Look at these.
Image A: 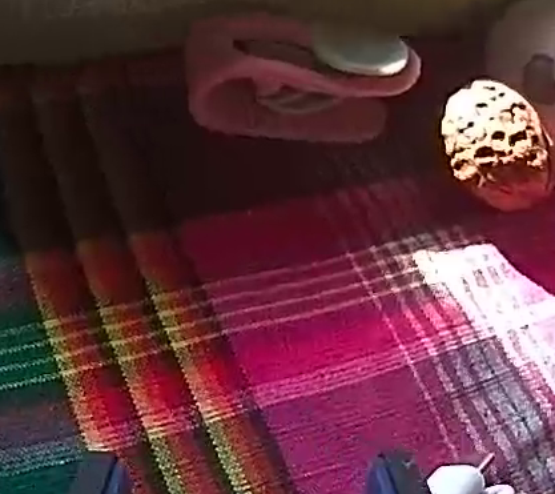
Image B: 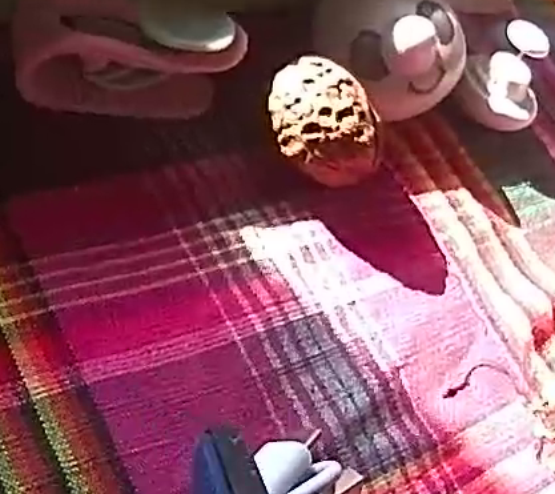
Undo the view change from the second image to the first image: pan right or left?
Right
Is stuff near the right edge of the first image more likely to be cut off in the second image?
No
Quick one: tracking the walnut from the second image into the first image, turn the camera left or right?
Right
